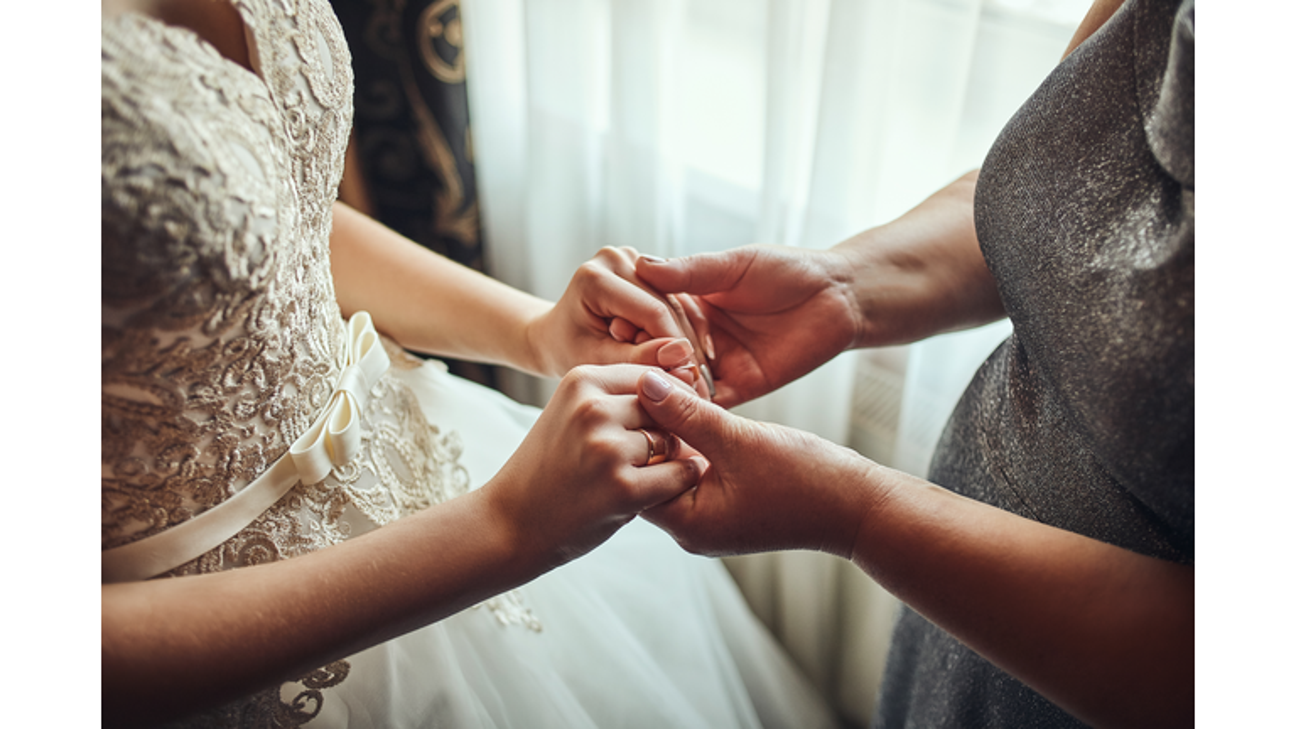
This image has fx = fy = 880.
I need the length of the ribbon bow located at 343,405. Measure in mm. No need to be exact. Digits only. 90
If I'm looking through this camera, how far away is the ribbon bow located at 343,405 in mm? No need to be exact. Digits only. 456
